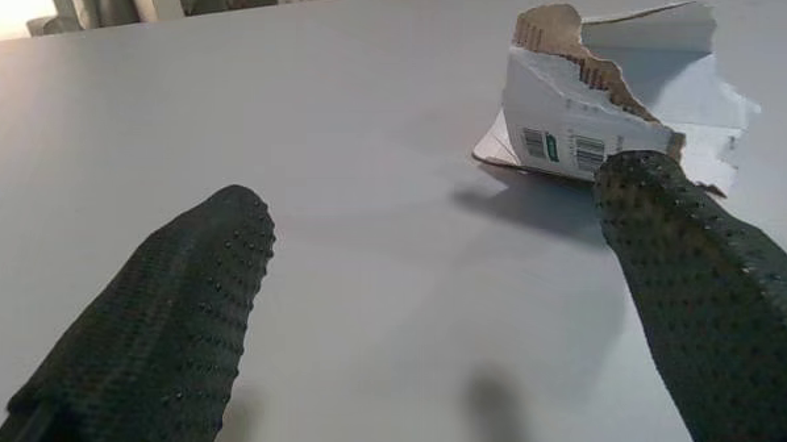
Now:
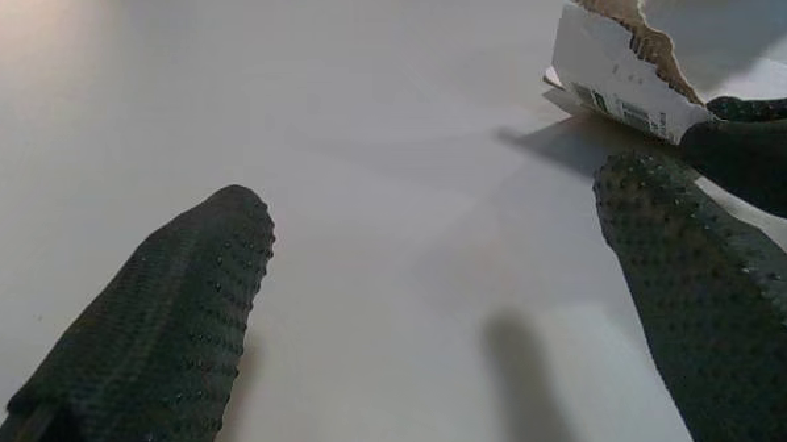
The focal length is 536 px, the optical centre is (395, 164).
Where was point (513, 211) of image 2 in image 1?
[472, 278]
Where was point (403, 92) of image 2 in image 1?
[361, 158]
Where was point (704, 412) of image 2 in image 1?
on the gripper
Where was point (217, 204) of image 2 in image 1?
on the gripper
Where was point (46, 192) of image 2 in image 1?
out of view
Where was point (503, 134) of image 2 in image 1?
[460, 197]
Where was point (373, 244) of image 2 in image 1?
[331, 324]
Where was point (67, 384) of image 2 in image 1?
on the gripper
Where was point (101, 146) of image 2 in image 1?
[54, 235]
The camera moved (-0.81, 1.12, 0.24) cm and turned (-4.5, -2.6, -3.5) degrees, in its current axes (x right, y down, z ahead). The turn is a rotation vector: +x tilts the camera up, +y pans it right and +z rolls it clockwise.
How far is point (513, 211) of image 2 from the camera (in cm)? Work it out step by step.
Match in image 1: (472, 278)
Lens distortion: small
Without the rotation = (472, 278) rotated by (4.5, 2.6, 3.5) degrees = (490, 240)
Disparity in y = 240 - 211 = 29 px
Pixels from centre = 240 - 164 = 76 px
Depth = (focal length * move down - pixels from centre * move ahead) / disparity = (536 * 1.12 - 76 * 0.24) / 29 = (600.32 - 18.24) / 29 = 582.08 / 29 = 20.1 cm
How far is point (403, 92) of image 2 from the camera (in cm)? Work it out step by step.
Match in image 1: (361, 158)
Lens distortion: small
Without the rotation = (361, 158) rotated by (4.5, 2.6, 3.5) degrees = (387, 115)
Disparity in y = 115 - 92 = 23 px
Pixels from centre = 115 - 164 = -49 px
Depth = (focal length * move down - pixels from centre * move ahead) / disparity = (536 * 1.12 - (-49) * 0.24) / 23 = (600.32 - (-11.76)) / 23 = 612.08 / 23 = 26.6 cm
